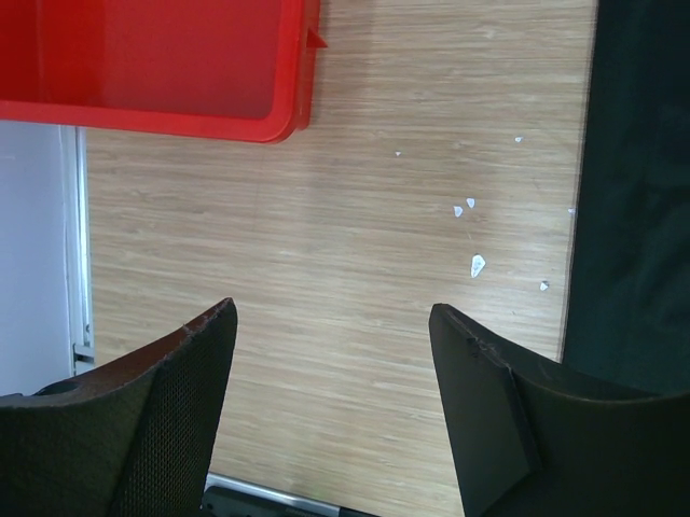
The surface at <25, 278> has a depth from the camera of 16.2 inches.
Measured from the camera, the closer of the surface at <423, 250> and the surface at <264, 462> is the surface at <423, 250>.
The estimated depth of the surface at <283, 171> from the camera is 13.0 inches.
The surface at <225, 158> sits 13.4 inches from the camera.
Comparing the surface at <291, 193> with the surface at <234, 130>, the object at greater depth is the surface at <291, 193>.
